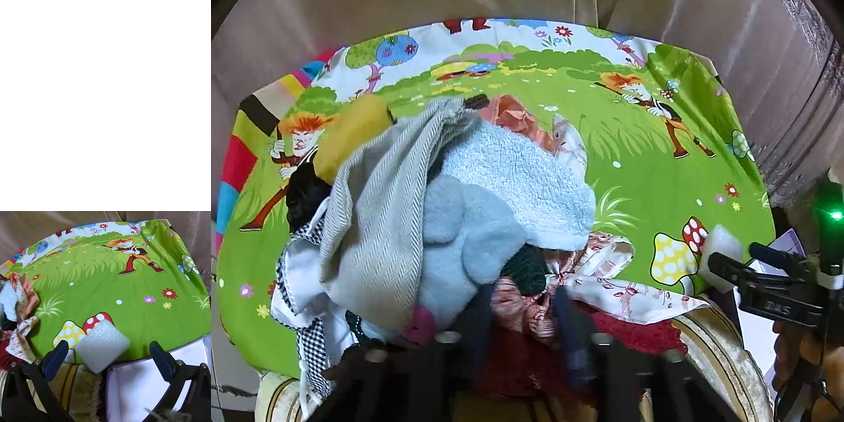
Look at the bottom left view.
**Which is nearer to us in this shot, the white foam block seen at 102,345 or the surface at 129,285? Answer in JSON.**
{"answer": "white foam block seen at 102,345"}

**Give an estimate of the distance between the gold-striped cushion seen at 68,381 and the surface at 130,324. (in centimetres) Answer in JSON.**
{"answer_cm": 12.3}

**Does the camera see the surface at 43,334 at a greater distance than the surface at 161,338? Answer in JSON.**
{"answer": true}

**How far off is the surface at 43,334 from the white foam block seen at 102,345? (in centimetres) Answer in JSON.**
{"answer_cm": 12.7}

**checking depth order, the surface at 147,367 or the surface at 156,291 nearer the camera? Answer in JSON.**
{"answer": "surface at 147,367"}

